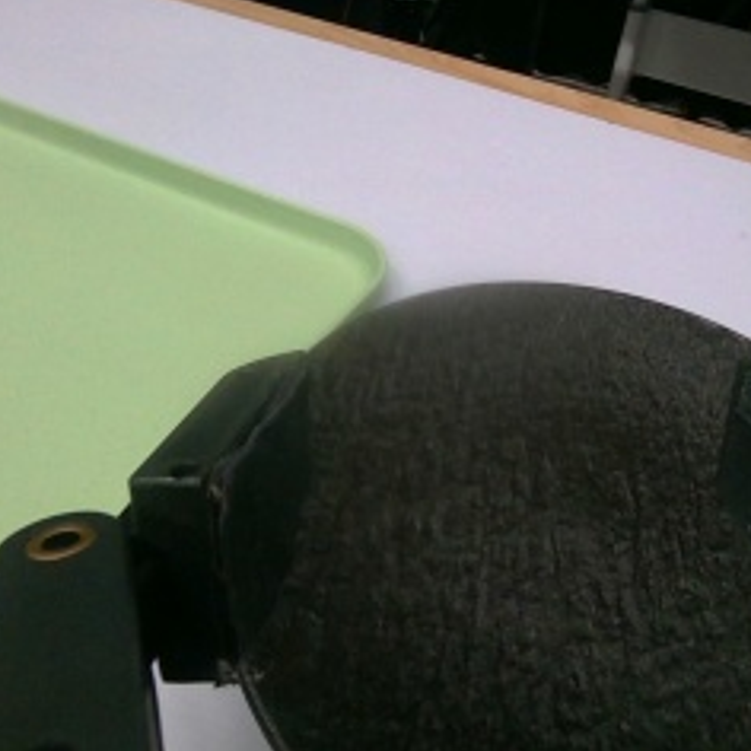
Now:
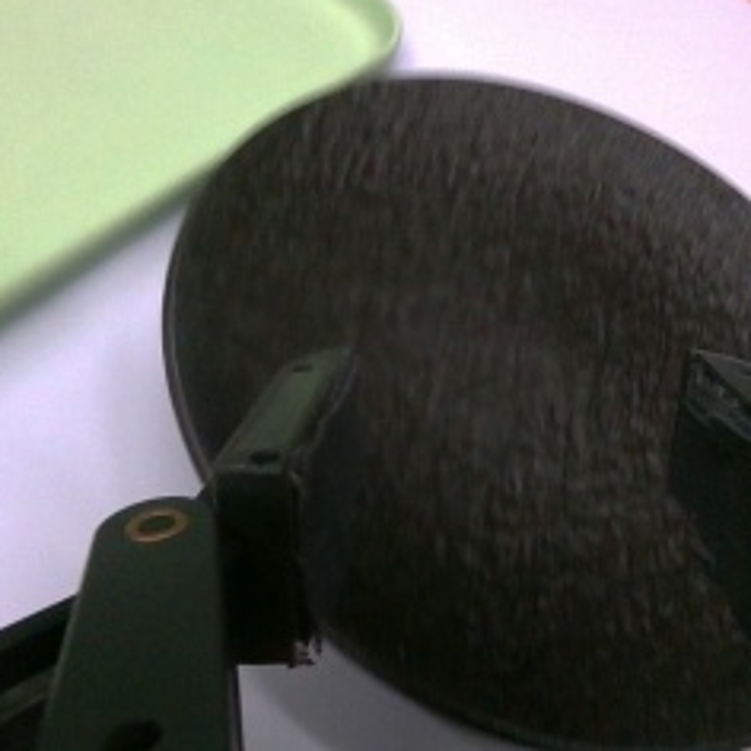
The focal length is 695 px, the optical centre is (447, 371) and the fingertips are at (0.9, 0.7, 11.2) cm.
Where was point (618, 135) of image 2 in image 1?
[601, 304]
